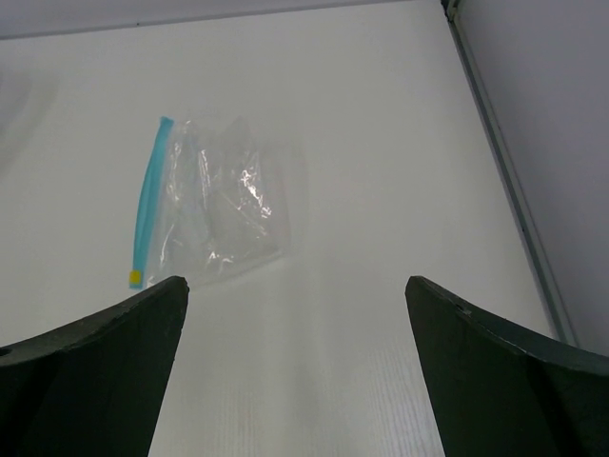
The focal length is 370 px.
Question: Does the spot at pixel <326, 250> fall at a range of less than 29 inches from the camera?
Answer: Yes

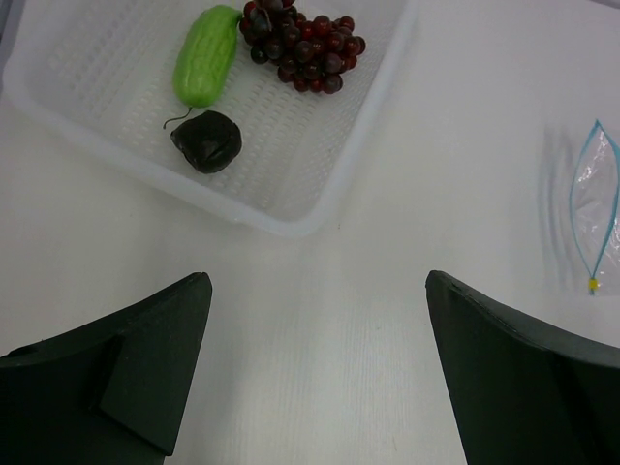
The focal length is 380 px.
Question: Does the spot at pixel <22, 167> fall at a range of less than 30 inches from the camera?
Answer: Yes

